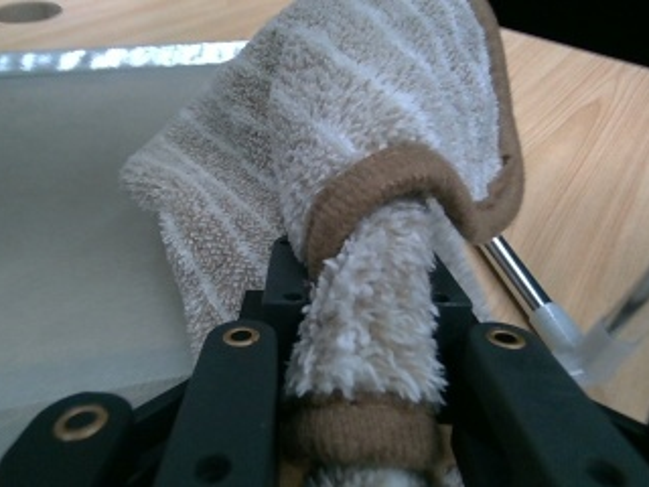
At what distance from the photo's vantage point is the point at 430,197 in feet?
0.29

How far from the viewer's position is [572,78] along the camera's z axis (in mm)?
317

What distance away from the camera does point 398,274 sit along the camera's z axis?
0.252 ft

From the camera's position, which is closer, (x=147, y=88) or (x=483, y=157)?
(x=483, y=157)

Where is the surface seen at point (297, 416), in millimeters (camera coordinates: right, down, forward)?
(-4, 26, 67)

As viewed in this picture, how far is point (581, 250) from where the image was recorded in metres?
0.19

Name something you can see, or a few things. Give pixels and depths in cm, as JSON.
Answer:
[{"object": "towel", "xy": [362, 203], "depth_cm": 8.2}]

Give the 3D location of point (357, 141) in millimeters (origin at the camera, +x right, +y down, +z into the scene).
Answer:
(7, -20, 88)

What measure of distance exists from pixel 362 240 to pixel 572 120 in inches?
9.84

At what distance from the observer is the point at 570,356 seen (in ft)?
0.49

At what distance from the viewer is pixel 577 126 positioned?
0.27 m

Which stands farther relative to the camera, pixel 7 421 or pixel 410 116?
pixel 7 421

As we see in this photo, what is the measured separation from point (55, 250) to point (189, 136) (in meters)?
0.07

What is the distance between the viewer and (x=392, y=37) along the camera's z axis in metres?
0.10

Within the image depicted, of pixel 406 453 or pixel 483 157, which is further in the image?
pixel 483 157

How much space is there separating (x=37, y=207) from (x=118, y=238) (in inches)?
1.66

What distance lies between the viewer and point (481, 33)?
0.349ft

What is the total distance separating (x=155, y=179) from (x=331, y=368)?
100mm
